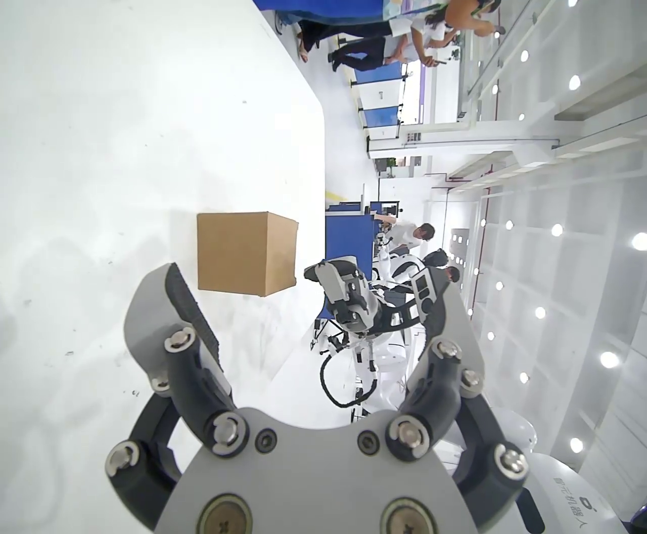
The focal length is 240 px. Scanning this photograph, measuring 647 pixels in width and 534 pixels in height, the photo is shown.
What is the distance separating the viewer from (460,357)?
8.1 centimetres

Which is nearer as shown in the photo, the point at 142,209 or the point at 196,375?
the point at 196,375

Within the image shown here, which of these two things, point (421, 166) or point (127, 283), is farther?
point (421, 166)

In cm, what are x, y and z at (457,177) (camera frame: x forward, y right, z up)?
(683.1, 411.9, 278.1)

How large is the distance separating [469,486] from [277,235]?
23.0 centimetres

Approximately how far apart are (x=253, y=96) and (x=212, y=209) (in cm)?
19.2

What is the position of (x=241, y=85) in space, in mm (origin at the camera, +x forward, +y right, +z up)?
(305, -96, 246)

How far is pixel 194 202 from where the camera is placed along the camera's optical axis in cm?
24.2

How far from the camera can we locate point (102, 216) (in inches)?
6.32

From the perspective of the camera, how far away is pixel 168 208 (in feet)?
0.70

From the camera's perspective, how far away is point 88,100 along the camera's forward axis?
0.14 metres

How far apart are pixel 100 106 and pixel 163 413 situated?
0.657ft

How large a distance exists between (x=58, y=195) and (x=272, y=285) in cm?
17.1

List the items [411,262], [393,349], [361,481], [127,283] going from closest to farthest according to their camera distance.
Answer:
[361,481]
[127,283]
[393,349]
[411,262]

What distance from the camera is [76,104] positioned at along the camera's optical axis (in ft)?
0.45

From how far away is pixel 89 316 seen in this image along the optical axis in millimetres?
155

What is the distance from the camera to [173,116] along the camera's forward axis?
210 mm

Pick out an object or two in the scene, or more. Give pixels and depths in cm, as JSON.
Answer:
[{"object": "carton", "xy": [245, 253], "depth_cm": 23.7}]
